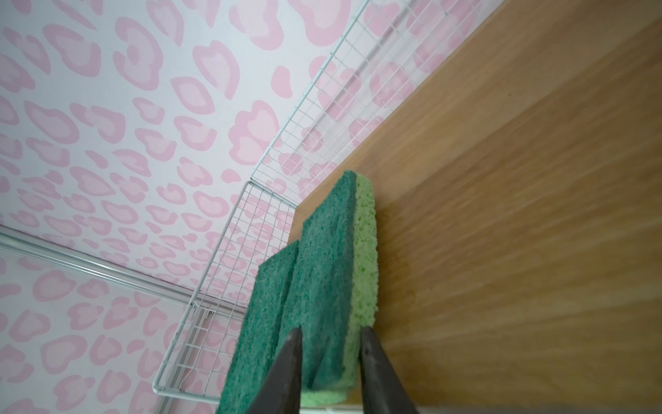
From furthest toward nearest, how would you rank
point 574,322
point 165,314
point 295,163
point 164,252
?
point 165,314 → point 164,252 → point 295,163 → point 574,322

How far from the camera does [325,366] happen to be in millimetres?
85

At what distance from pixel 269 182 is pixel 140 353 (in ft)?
1.949

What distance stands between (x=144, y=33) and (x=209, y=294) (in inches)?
26.34

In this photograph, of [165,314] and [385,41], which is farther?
[165,314]

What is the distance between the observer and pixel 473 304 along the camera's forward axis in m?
0.082

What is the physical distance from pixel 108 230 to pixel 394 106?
69.1 cm

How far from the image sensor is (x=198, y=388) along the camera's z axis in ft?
2.147

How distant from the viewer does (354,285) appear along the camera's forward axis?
0.335 ft

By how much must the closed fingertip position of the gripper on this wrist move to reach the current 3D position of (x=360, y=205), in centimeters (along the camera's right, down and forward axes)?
(1.9, -5.2, 4.0)

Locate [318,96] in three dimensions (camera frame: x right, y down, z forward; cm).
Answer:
(-1.6, -14.6, 32.3)

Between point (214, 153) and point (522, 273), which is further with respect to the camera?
point (214, 153)

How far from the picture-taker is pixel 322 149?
37.9 cm

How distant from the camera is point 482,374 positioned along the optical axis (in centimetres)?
7.1

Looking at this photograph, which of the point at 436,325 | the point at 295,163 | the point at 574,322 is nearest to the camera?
the point at 574,322

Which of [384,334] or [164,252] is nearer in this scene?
[384,334]

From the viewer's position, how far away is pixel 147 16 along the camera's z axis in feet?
0.915

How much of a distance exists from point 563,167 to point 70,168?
0.681 meters

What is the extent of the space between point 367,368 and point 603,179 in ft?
0.293

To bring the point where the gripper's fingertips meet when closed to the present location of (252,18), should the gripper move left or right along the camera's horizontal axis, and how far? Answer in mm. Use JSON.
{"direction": "left", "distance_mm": 89}

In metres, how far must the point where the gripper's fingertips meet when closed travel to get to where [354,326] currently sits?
0.013

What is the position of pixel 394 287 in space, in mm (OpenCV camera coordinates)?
(32, 37, 114)

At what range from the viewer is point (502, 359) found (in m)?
0.069

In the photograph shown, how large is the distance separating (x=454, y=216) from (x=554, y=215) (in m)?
0.034

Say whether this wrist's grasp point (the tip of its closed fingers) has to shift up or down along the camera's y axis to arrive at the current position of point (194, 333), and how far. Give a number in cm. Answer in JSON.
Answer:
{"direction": "down", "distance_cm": 29.6}

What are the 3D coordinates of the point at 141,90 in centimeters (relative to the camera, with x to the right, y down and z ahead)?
(-27.5, -16.1, 33.8)

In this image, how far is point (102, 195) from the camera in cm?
48.5
